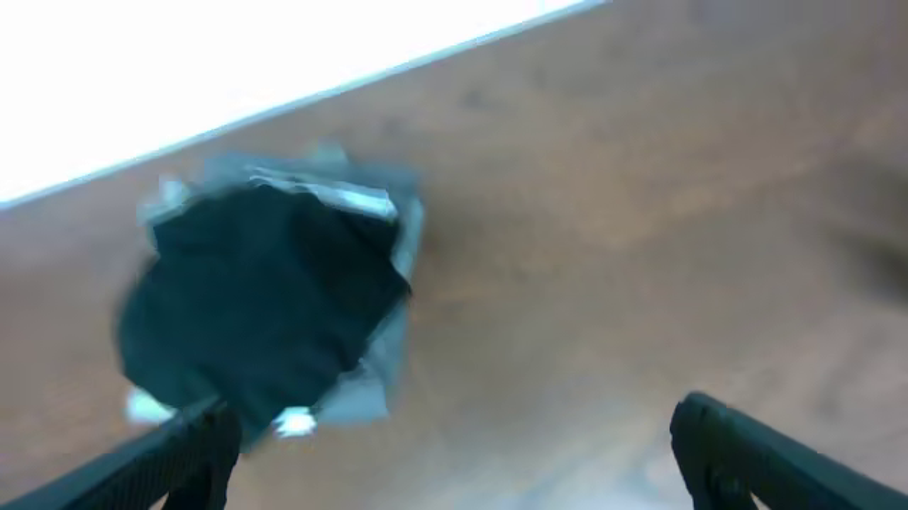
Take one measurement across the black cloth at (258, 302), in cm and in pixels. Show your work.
Real span ~ 16.9 cm
Endpoints: (157, 251), (361, 354)
Span in the image = sqrt((361 - 157)**2 + (354 - 251)**2) = 229 px
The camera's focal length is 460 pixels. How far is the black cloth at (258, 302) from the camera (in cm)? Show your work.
Distance = focal length * real span / span in the image = 460 * 16.9 / 229 = 33.9 cm
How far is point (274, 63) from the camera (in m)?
0.569
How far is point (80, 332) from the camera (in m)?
0.527
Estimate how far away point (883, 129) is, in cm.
52.5
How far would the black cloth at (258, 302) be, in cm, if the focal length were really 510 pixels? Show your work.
Distance = focal length * real span / span in the image = 510 * 16.9 / 229 = 37.6 cm
